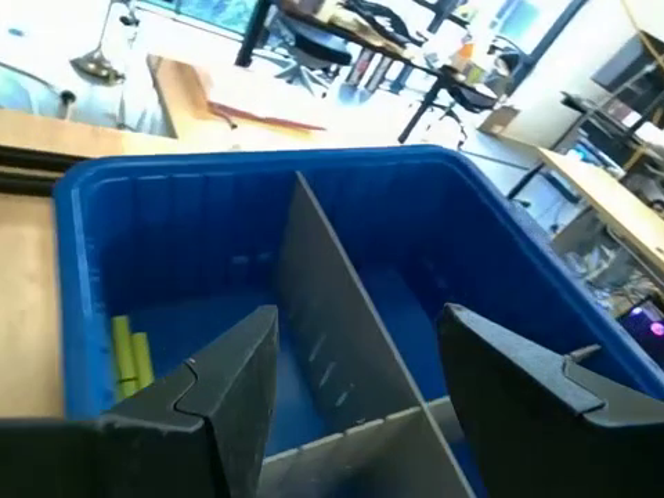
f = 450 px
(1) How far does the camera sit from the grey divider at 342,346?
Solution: 41.4 centimetres
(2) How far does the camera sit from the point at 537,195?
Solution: 397.1 centimetres
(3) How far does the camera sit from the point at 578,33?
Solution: 444.3 centimetres
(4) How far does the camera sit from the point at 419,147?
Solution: 53.8 centimetres
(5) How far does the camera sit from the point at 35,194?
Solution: 56.9 centimetres
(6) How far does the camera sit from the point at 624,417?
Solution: 5.8 centimetres
